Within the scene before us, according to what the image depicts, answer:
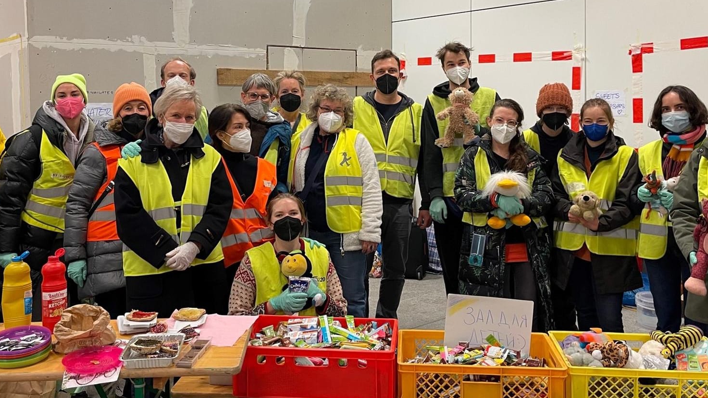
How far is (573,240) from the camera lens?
11.8ft

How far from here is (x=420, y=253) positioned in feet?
22.1

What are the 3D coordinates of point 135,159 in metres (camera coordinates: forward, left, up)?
(2.87, 0.94, 0.17)

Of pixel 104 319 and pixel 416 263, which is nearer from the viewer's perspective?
pixel 104 319

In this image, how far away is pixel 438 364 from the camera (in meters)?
2.24

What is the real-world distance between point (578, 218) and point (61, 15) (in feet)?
14.2

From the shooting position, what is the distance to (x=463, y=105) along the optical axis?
3.92 meters

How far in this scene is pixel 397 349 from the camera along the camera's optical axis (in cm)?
243

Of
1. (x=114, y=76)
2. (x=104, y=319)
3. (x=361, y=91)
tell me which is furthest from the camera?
(x=361, y=91)

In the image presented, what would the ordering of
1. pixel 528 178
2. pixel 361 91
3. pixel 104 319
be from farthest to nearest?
pixel 361 91 → pixel 528 178 → pixel 104 319

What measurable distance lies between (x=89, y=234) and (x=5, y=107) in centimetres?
326

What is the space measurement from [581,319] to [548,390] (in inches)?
65.7

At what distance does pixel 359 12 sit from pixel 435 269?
9.46 ft

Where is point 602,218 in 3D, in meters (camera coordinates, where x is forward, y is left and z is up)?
(3.50, -1.27, -0.10)

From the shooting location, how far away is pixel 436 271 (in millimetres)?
6982

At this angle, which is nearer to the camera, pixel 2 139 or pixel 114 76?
pixel 2 139

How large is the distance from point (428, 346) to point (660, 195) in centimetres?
162

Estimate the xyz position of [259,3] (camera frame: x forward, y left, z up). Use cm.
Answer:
(661, 92, 191)

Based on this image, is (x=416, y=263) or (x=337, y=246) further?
(x=416, y=263)

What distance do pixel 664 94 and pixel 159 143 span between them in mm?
2509

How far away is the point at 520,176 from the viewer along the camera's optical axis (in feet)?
11.2

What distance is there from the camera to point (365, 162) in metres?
3.71

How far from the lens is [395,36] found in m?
7.55
